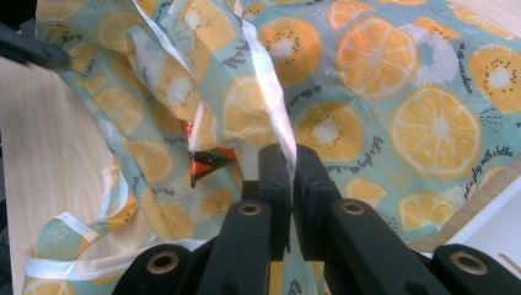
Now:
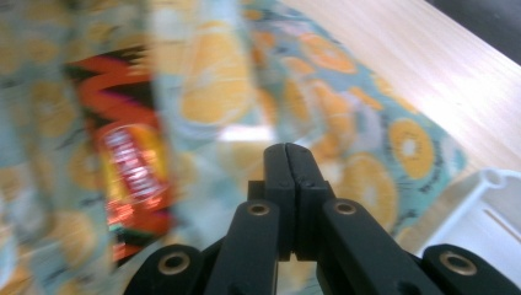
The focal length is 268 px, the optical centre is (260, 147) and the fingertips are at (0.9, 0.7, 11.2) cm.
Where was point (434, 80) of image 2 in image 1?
out of view
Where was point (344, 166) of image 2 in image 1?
[407, 100]
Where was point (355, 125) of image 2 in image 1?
[422, 58]
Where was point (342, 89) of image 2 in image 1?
[405, 22]
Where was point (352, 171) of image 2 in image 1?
[417, 105]
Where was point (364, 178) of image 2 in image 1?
[434, 112]
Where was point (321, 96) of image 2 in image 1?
[379, 32]
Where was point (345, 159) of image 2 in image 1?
[409, 92]
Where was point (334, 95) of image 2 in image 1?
[395, 29]
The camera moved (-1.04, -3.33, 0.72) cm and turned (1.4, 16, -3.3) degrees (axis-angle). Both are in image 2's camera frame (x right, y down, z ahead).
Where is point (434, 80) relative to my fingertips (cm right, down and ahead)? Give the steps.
In image 1: out of view, so can't triangulate
Depth ~ 28.0 cm
Right of the camera ~ 18.4 cm
Down from the camera ~ -7.1 cm
Offset = (right, down, depth) - fingertips = (18.4, -7.1, 28.0) - (0.9, 0.7, 11.2) = (17.5, -7.8, 16.8) cm
Between the fingers? no
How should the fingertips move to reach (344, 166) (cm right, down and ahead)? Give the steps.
In image 1: (407, 100)
Lens distortion: small
Corrected for the turn = (407, 100) rotated by (-1.4, -16, 3.3) degrees = (322, 117)
Shift in y = 117 - 166 = -49 px
Pixels from centre = 117 - 147 = -30 px
Depth = (focal length * move down - pixels from centre * move ahead) / shift = (268 * (-3.33) - (-30) * 0.72) / (-49) = (-892.44 - (-21.6)) / (-49) = -870.84 / (-49) = 17.8 cm
Right of the camera = (x - centre x) * depth / focal length = (344 - 260) * 17.8 / 268 = 5.6 cm
Down from the camera = (y - centre y) * depth / focal length = (166 - 147) * 17.8 / 268 = 1.3 cm
Offset = (right, down, depth) - fingertips = (5.6, 1.3, 17.8) - (0.9, 0.7, 11.2) = (4.7, 0.6, 6.6) cm
Between the fingers? no
